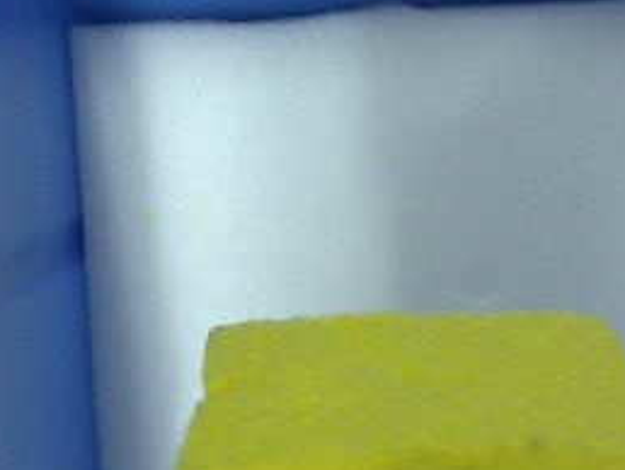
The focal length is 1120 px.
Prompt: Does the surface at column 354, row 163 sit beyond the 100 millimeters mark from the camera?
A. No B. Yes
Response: B

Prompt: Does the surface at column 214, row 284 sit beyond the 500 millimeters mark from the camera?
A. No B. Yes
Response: A

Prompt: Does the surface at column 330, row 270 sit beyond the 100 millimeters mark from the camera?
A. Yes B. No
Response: A

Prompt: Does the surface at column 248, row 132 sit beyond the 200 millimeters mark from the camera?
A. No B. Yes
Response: B

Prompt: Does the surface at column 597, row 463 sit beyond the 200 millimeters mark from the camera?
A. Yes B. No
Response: B

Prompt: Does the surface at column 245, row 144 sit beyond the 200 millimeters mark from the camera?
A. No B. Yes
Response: B

